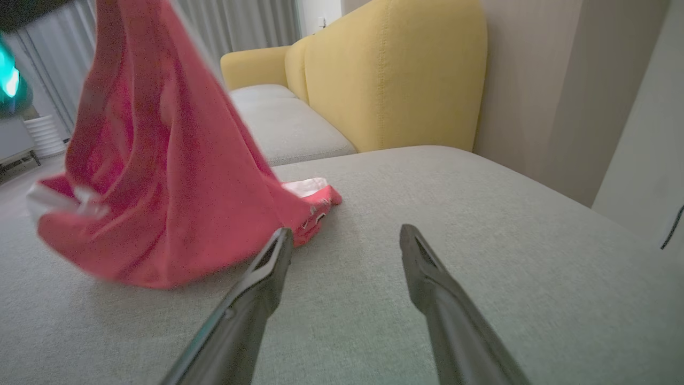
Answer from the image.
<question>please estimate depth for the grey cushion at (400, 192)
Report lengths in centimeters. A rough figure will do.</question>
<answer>36</answer>
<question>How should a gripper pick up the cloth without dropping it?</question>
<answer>Pinch a thick fold, then lift slowly</answer>
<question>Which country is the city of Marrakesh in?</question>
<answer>Marrakesh is in Morocco.</answer>
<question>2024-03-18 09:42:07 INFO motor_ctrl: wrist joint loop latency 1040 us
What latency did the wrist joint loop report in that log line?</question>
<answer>The wrist joint loop reported a latency of 1040 us.</answer>
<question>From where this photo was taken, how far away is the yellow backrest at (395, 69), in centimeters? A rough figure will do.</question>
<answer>59</answer>
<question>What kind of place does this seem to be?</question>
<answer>An indoor room with a sofa</answer>
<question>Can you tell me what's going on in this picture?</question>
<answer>A piece of red fabric with some white parts is being held up over a grey upholstered seat, with a yellow sofa back behind it and two dark gripper fingers in the foreground.</answer>
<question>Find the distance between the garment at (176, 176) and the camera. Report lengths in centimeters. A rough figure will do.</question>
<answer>19</answer>
